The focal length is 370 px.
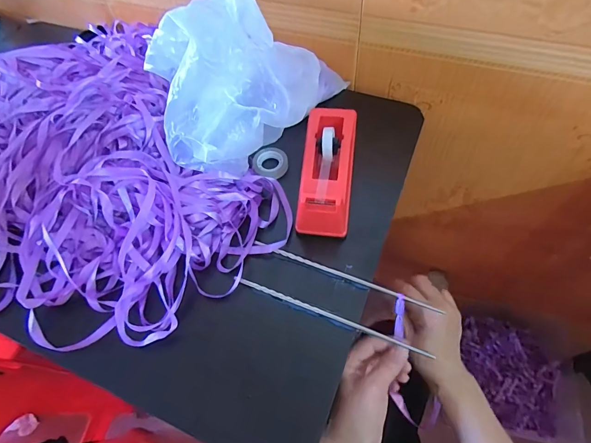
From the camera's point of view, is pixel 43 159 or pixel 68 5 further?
pixel 68 5

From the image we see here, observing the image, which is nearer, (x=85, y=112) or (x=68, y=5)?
(x=85, y=112)

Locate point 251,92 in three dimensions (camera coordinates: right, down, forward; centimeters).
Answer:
(-4.8, -14.0, 39.4)

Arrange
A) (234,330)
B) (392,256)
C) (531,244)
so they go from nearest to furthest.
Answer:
(234,330), (531,244), (392,256)

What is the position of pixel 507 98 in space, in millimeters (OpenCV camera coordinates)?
(299, -174, 515)

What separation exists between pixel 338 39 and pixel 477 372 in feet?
2.819

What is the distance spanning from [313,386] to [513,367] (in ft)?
2.673

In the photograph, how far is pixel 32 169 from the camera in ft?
1.450

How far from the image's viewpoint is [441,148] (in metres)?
0.632

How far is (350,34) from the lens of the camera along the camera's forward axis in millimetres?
522

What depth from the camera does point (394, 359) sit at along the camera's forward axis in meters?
0.387

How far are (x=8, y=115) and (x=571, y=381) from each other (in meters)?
1.265

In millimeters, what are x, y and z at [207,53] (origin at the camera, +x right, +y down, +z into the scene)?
(-89, -171, 368)

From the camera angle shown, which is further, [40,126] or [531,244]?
[531,244]

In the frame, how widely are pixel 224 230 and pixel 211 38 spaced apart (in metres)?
0.207

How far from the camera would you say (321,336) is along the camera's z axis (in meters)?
0.382

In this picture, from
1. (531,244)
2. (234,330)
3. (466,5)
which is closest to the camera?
(234,330)

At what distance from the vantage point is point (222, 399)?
364 mm

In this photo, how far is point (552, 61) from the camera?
17.95 inches

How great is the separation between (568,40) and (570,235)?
42.5 cm

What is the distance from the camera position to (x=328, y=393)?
35.7 cm

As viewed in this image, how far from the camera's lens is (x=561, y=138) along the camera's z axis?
0.536m

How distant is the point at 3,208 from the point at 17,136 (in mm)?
90
